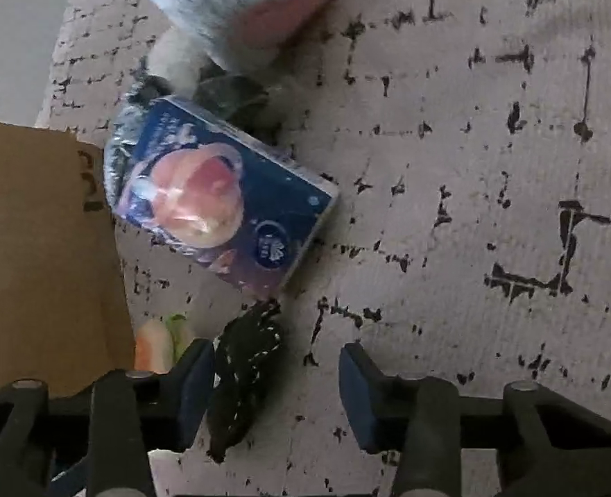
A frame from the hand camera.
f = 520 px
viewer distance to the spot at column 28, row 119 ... 125cm
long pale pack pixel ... can't see any long pale pack
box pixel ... column 30, row 257
